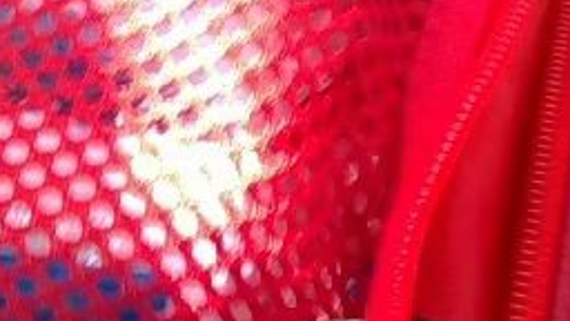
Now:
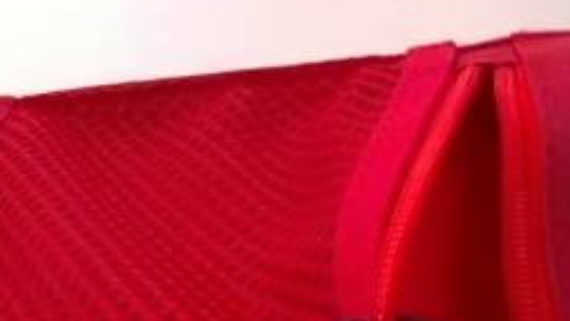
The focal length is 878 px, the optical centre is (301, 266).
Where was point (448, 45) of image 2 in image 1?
out of view
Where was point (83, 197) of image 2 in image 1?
out of view
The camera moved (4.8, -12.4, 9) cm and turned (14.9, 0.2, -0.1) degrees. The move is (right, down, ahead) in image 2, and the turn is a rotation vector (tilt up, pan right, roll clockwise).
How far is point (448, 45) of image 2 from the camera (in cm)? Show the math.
Match in image 1: out of view, so can't triangulate
Depth ≈ 14.9 cm
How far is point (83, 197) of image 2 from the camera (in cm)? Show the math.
Match in image 1: out of view, so can't triangulate
Depth ≈ 16.9 cm
